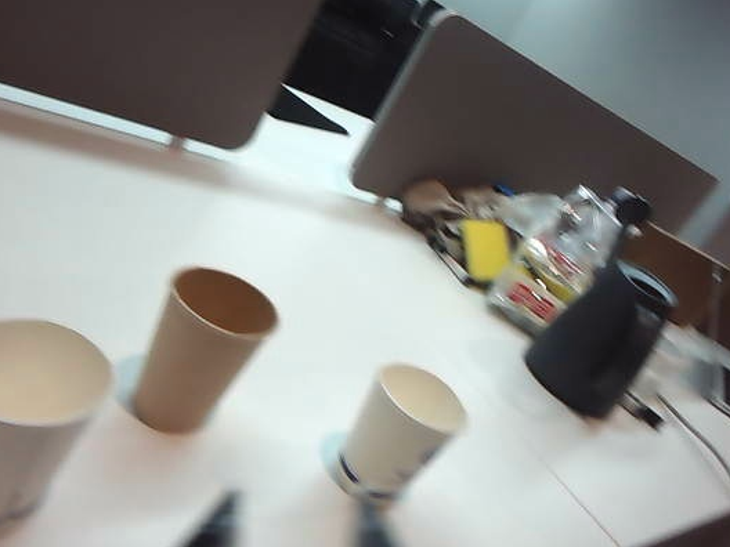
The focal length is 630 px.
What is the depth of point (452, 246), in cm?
104.6
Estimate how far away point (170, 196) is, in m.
0.73
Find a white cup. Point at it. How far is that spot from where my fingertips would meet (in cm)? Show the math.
Where the fingertips would meet: pixel (297, 515), depth ~ 9.5 cm
White cup: pixel (391, 449), depth ~ 41.8 cm
Forward = object depth - fingertip depth = 41.8 - 9.5 = 32.3 cm
Right of the fingertips ~ 3.1 cm
Down from the fingertips ~ 8.6 cm
Straight-line distance = sqrt(forward**2 + right**2 + down**2) = sqrt(32.3**2 + 3.1**2 + 8.6**2) = 33.6 cm
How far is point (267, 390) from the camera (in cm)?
50.2
